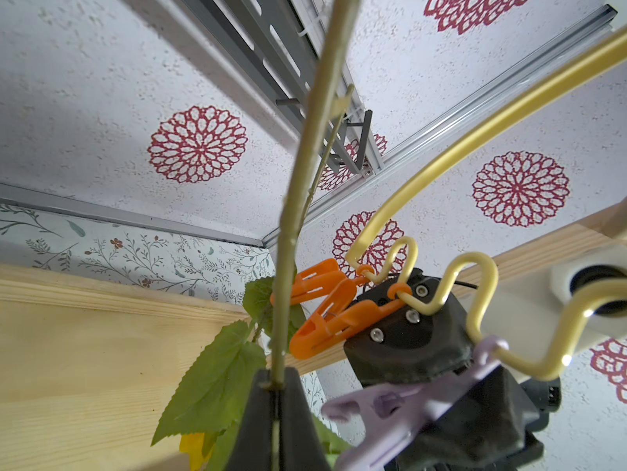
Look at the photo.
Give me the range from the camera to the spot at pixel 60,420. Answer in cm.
24.0
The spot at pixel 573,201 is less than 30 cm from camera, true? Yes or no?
no
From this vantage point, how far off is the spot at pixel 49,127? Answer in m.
0.289
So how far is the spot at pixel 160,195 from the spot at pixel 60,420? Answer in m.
0.351
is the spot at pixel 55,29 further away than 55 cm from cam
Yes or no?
no
